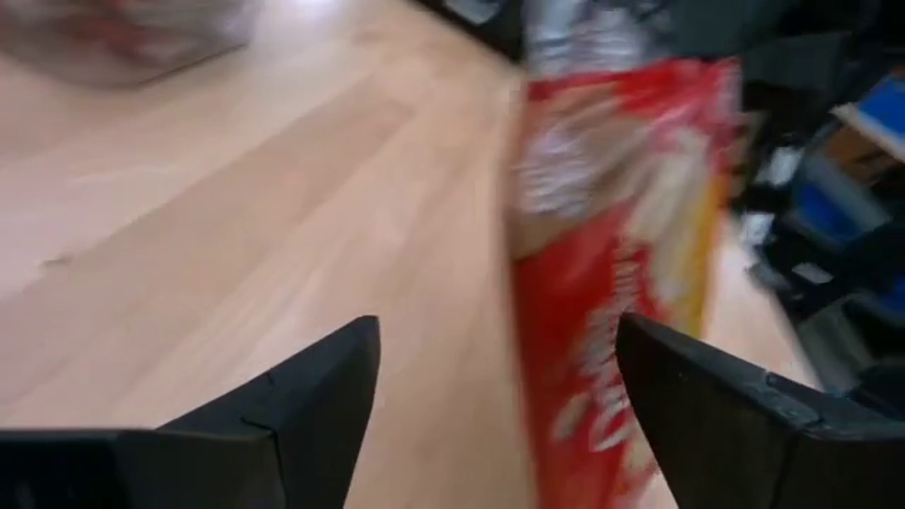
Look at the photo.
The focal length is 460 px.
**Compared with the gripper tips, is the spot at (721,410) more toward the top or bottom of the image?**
Bottom.

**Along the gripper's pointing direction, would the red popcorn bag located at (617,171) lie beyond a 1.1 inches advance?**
No.

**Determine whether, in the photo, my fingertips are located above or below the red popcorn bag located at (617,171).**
Below.

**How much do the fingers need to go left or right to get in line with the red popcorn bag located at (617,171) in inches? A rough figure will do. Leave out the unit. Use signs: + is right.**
1

